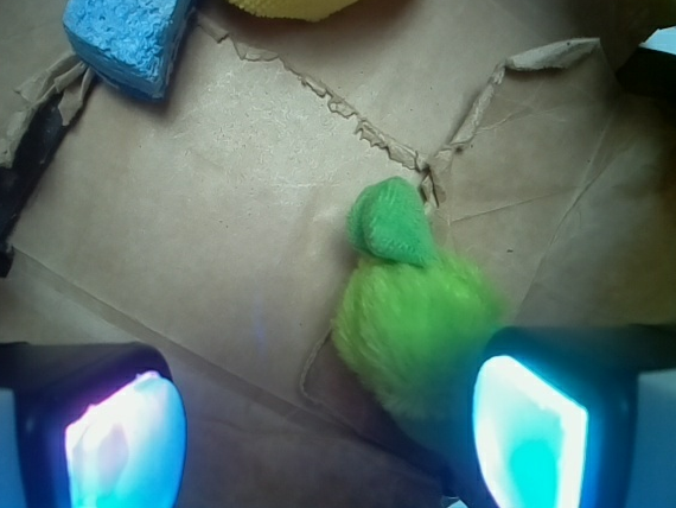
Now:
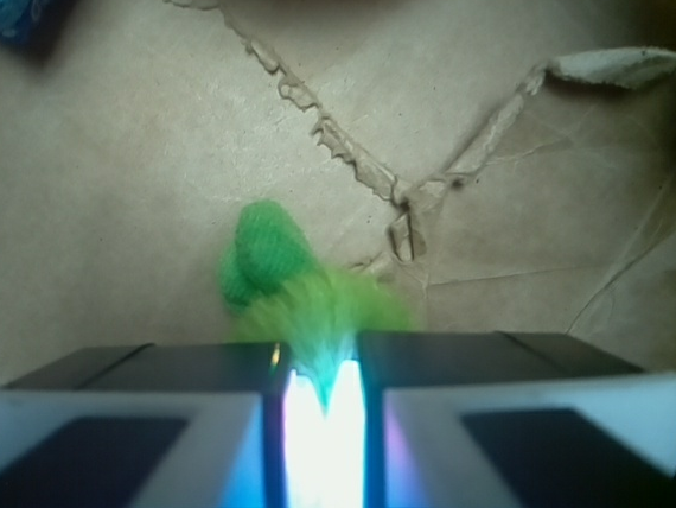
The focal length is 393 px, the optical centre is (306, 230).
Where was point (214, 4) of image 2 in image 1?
[274, 55]
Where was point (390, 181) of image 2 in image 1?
[413, 155]
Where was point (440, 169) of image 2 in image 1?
[445, 142]
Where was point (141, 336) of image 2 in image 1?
[264, 287]
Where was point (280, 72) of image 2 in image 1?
[327, 95]
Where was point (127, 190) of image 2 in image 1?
[239, 190]
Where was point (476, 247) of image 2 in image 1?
[477, 191]
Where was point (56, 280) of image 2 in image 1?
[200, 259]
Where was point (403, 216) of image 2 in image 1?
[427, 177]
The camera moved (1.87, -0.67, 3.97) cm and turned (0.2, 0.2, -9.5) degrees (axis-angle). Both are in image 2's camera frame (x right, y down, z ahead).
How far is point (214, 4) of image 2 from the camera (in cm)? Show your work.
In image 1: (274, 55)
Lens distortion: small
Corrected for the turn = (274, 55) rotated by (-0.2, -0.2, 9.5) degrees = (302, 54)
Shift in x = 302 - 214 = 88 px
Pixels from centre = 302 - 306 = -4 px
Depth = (focal length * move right - pixels from centre * move ahead) / shift = (393 * 1.87 - (-4) * 3.97) / 88 = (734.91 - (-15.88)) / 88 = 750.79 / 88 = 8.5 cm
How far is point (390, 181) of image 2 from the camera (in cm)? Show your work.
In image 1: (413, 155)
Lens distortion: small
Corrected for the turn = (413, 155) rotated by (-0.2, -0.2, 9.5) degrees = (422, 175)
Shift in x = 422 - 390 = 32 px
Pixels from centre = 422 - 306 = 116 px
Depth = (focal length * move right - pixels from centre * move ahead) / shift = (393 * 1.87 - 116 * 3.97) / 32 = (734.91 - 460.52) / 32 = 274.39 / 32 = 8.6 cm
